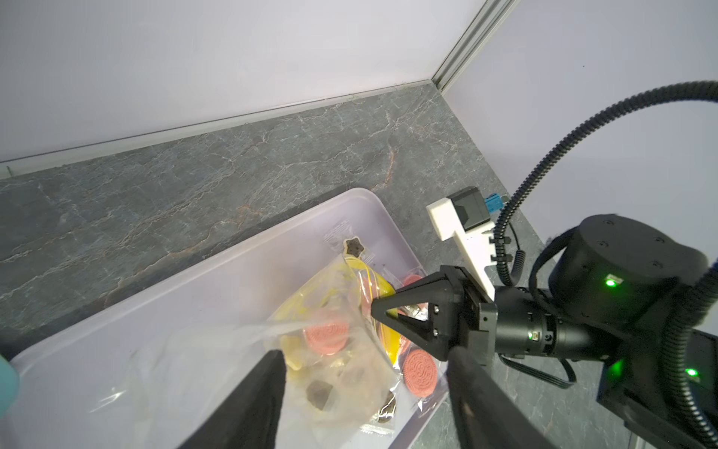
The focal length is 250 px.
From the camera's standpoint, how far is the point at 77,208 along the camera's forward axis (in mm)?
241

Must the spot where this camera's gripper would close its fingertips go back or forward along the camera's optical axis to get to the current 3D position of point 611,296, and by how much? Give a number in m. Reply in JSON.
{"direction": "forward", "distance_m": 0.057}

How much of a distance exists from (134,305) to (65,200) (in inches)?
4.76

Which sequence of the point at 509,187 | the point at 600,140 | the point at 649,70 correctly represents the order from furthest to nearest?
1. the point at 509,187
2. the point at 600,140
3. the point at 649,70

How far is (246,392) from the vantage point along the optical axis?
71 millimetres

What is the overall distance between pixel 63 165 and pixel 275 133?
0.700 ft

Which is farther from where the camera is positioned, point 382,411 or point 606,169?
point 606,169

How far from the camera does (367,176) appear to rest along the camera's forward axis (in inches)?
15.48

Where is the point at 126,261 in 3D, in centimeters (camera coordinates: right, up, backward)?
(-22.6, -3.6, -24.1)

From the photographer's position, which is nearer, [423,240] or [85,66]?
[85,66]

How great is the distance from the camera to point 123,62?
9.14 inches

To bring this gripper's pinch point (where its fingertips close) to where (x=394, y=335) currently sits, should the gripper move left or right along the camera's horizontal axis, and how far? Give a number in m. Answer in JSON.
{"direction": "right", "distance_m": 0.030}

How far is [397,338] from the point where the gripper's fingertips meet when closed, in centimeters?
15.2

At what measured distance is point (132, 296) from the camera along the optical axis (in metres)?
0.23

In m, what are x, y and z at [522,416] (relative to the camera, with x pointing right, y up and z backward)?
(0.042, -0.048, -0.066)

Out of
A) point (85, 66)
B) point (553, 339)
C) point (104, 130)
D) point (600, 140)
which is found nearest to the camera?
point (553, 339)

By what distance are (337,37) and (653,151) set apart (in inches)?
20.18

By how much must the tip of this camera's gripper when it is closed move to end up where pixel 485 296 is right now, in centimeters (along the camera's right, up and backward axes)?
(9.8, -0.6, -10.6)

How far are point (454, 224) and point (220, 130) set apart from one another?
30.6 cm

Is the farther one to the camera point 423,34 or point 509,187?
point 509,187

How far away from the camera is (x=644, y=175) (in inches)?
16.19

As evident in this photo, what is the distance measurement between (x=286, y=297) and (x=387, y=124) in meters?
0.33

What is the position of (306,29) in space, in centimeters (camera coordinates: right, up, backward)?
(-6.8, 22.2, -31.1)

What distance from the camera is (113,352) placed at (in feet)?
0.69

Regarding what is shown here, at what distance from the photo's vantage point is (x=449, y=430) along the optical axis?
0.30 metres

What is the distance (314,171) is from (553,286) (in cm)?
29.3

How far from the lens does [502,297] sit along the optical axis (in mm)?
211
